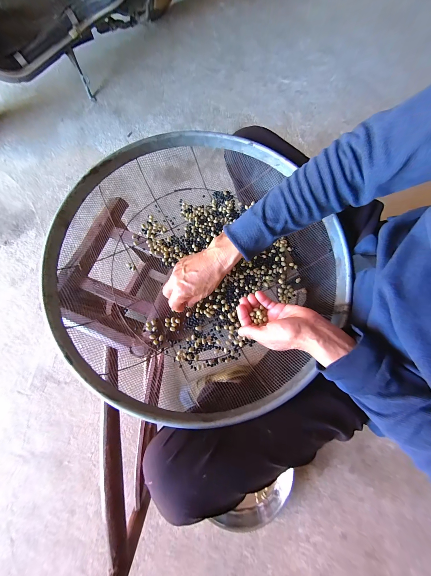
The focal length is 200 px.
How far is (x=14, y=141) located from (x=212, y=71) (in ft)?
3.628

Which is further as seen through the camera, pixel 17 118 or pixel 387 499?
pixel 17 118

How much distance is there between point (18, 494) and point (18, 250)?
2.848 feet

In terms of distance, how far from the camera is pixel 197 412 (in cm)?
32.5

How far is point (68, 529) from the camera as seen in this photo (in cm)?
67.0

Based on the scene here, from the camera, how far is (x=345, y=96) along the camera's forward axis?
1.044 metres

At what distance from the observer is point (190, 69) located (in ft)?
3.434

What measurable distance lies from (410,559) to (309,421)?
0.747 m

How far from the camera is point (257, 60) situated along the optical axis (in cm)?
109.5

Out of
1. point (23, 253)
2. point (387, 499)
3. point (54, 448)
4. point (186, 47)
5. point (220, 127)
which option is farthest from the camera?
point (186, 47)

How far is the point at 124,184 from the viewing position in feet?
2.900

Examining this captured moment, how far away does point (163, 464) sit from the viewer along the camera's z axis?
0.867 ft

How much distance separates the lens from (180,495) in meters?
0.248

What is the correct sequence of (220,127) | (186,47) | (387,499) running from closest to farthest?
1. (387,499)
2. (220,127)
3. (186,47)

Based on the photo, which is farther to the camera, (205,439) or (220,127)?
(220,127)

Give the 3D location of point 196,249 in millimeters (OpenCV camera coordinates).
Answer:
(-42, -88, 439)

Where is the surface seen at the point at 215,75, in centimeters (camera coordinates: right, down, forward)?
(0.1, -119.0, 106.5)

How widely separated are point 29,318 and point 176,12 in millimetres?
1938

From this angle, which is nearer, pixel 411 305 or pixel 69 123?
pixel 411 305

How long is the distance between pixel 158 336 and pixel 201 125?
106.8 cm

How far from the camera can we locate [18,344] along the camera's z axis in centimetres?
79.3

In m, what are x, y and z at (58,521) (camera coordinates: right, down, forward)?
(-0.488, 0.720, 0.679)

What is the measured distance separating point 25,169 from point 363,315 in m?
1.437
